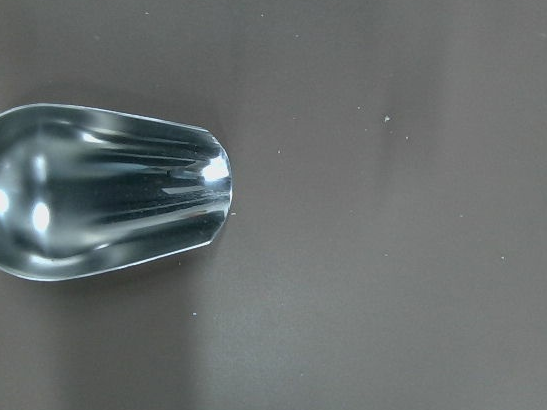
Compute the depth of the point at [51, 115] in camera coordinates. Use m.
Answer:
0.253 m
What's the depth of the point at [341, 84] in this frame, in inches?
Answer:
11.1 in
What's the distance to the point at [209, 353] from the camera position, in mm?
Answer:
304 mm
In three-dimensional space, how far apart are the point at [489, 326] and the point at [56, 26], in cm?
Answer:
33.2 cm
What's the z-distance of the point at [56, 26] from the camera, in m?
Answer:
0.274 m
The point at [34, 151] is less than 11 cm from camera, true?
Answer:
no
